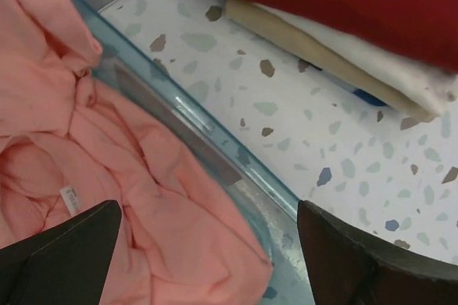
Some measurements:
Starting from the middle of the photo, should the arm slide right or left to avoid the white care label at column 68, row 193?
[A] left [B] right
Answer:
[B]
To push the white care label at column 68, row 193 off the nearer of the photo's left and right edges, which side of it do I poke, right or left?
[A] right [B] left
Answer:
[A]
